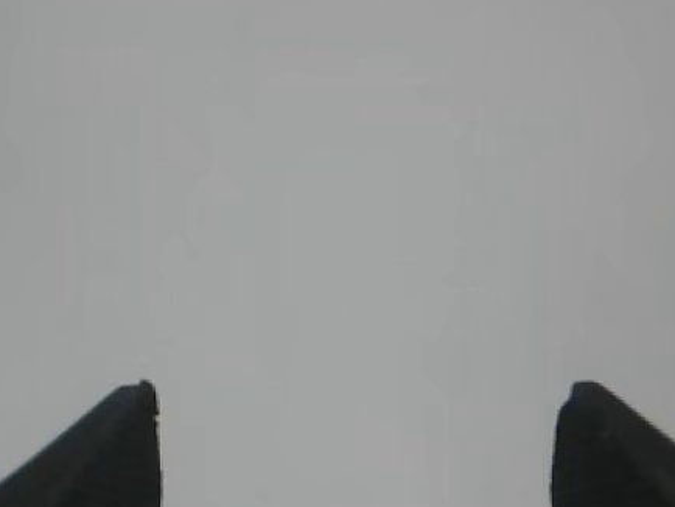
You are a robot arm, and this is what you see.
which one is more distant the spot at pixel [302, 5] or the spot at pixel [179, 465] The farther one is the spot at pixel [179, 465].
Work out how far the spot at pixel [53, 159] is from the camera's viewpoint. 60.5 cm.
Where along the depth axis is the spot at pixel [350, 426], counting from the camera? Roughly 62.7 cm.
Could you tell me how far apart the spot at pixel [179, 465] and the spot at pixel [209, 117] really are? Around 30.4 cm.
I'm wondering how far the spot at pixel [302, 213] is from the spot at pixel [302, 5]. Close to 15.1 cm.
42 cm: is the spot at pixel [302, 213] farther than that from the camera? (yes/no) yes
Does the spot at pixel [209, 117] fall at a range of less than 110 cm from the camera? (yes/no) yes
